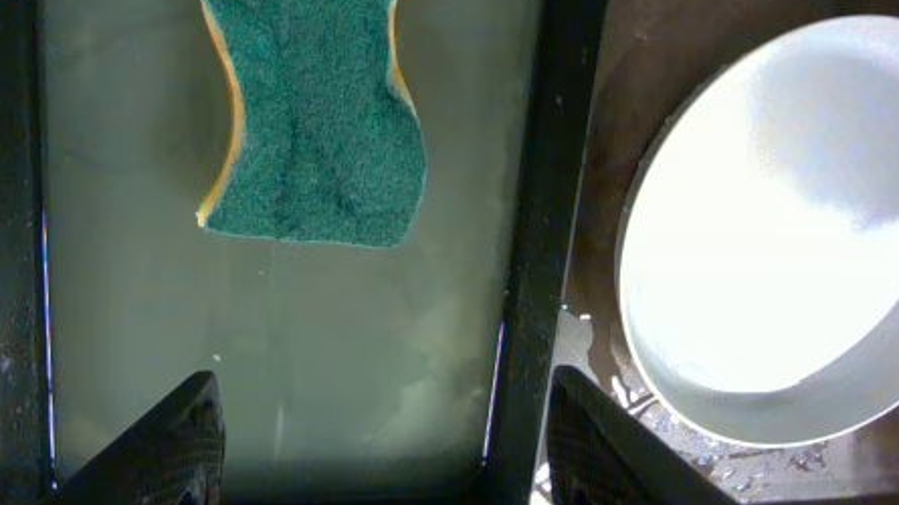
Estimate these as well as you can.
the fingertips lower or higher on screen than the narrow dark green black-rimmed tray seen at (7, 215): lower
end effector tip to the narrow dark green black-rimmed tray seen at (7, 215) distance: 0.16 meters
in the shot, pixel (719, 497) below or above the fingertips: below
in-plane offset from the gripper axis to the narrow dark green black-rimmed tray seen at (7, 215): 0.12 meters to the left and 0.03 meters down
